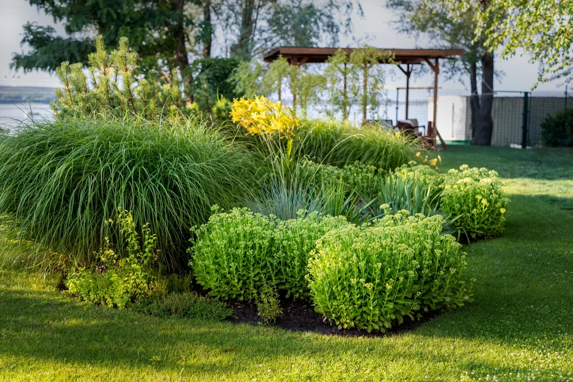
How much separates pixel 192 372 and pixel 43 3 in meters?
17.2

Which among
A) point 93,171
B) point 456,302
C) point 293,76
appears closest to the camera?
point 456,302

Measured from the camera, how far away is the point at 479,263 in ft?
14.3

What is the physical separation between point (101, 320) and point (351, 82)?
9.12 m

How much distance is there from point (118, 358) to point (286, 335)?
913 mm

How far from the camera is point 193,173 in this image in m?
4.10

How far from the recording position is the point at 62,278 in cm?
407

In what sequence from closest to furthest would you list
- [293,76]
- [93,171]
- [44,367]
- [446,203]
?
[44,367], [93,171], [446,203], [293,76]

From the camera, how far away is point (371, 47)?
39.7ft

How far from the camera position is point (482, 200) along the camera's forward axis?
4.96 m

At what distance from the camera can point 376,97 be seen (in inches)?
459

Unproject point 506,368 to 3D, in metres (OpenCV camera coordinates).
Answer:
(1.06, 0.86, 2.61)

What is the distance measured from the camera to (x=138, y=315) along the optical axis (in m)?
3.31

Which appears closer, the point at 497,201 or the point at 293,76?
the point at 497,201

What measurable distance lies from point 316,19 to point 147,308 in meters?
17.5

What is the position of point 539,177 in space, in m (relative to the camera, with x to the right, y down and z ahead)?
(4.53, -0.24, 9.65)

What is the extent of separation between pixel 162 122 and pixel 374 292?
9.60 ft

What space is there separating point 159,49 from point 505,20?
1388cm

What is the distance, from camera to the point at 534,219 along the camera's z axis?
6.02 meters

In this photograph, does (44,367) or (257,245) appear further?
(257,245)

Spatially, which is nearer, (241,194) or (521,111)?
(241,194)

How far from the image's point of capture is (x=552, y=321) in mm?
3225

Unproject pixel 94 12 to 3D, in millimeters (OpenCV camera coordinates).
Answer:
(-5936, -5504, 16609)
